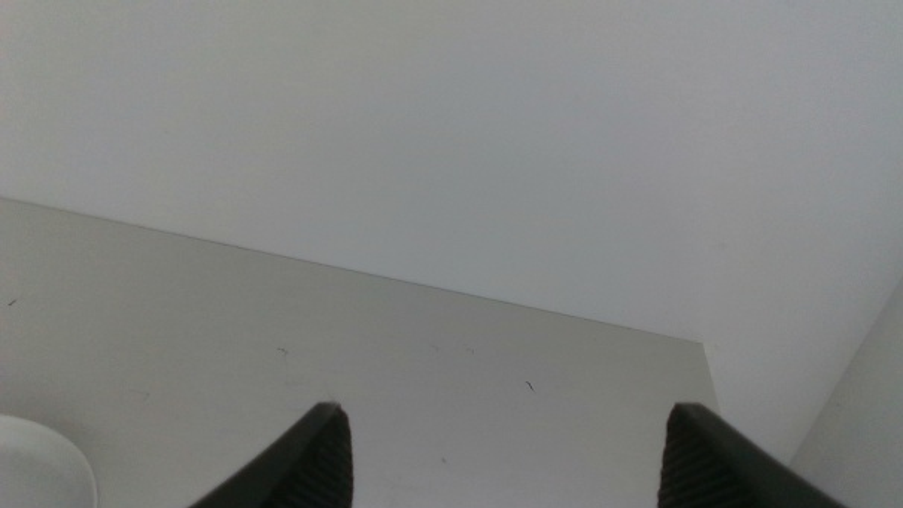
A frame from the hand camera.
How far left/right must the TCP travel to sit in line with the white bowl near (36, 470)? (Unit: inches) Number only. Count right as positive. -11.0
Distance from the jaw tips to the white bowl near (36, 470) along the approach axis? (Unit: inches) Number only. 9.7
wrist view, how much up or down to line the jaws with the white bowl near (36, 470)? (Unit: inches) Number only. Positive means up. -7.5
